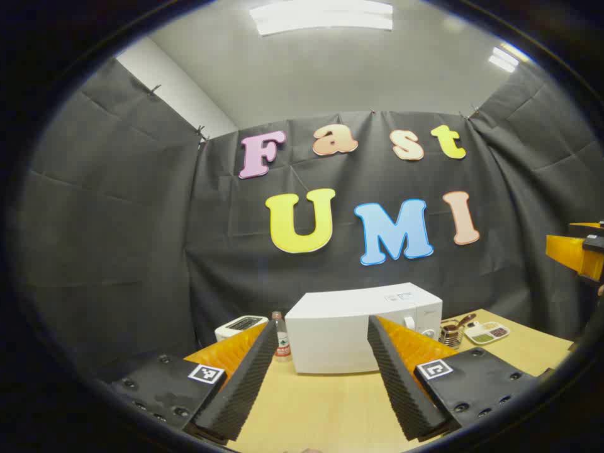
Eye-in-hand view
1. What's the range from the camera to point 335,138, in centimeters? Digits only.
107.4
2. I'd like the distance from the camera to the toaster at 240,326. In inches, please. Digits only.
25.1
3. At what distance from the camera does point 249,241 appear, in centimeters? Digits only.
97.1
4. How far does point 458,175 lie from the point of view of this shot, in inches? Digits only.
34.4
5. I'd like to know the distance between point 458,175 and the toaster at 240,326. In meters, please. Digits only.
1.385
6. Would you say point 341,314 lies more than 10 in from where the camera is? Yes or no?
yes
